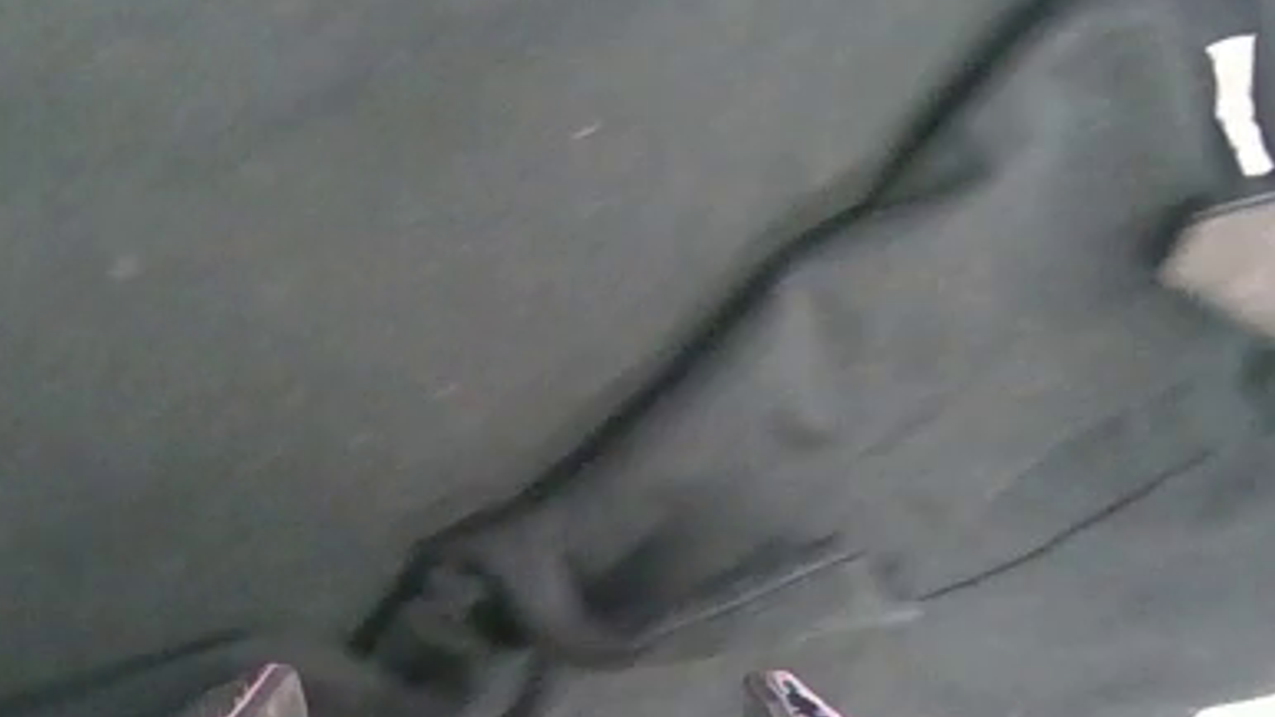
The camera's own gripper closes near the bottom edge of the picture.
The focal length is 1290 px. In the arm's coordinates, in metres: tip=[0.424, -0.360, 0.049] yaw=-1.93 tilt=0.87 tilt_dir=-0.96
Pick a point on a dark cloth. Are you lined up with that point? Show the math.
Dark cloth: pixel (166, 170)
Going straight down, the gripper lands at: (389, 627)
Gap right in the picture ≈ -0.028 m
Gap up in the picture ≈ 0.059 m
Picture right, in the arm's axes = (cos(yaw), sin(yaw)) = (cos(-1.93), sin(-1.93)) = (-0.352, -0.936)
Picture up, in the arm's axes = (-sin(yaw), cos(yaw)) = (0.936, -0.352)
Move = gap right × picture right + gap up × picture up = -0.028 × (-0.352, -0.936) + 0.059 × (0.936, -0.352) = (0.065, 0.005) m
New position = tip + move = (0.424, -0.360) + (0.065, 0.005) = (0.489, -0.355) m
Length of the move = √(0.065² + 0.005²) = 0.065 m
Lined up (within 0.02 m)? 0.065 ≥ 0.02, so no
